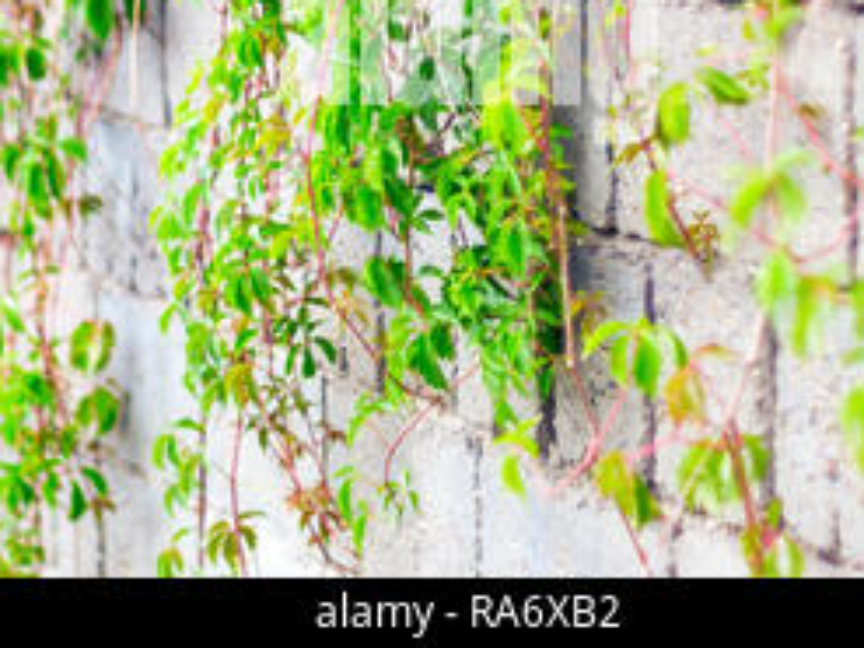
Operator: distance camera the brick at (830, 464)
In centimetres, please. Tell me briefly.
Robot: In this image, the depth of the brick at (830, 464) is roughly 206.3 cm.
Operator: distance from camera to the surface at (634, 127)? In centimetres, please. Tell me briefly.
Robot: The surface at (634, 127) sits 213.6 cm from the camera.
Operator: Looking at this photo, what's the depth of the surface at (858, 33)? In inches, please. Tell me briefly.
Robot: The range from the camera to the surface at (858, 33) is 79.3 in.
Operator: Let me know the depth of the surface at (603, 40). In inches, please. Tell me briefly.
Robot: The distance from the camera to the surface at (603, 40) is 86.7 in.
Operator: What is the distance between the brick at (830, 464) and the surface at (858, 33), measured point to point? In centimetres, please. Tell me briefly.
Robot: The surface at (858, 33) lies at a distance from the brick at (830, 464) of about 35.7 cm.
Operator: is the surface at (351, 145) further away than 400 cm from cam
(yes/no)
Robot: No.
